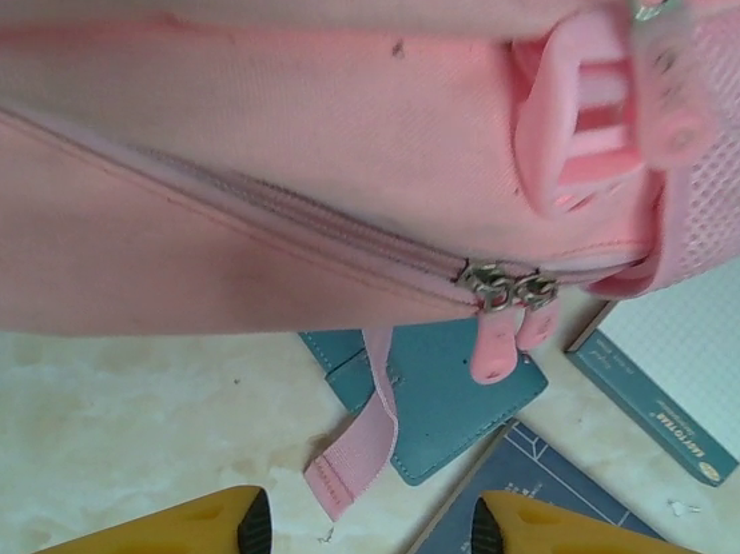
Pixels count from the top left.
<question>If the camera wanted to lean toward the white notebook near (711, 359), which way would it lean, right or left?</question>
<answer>right</answer>
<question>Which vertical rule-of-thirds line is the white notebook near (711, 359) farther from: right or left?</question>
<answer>left</answer>
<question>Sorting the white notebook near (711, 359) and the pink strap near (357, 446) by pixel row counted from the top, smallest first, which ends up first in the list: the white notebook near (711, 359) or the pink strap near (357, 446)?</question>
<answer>the white notebook</answer>
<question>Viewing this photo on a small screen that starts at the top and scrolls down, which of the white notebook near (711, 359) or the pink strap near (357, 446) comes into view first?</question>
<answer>the white notebook</answer>
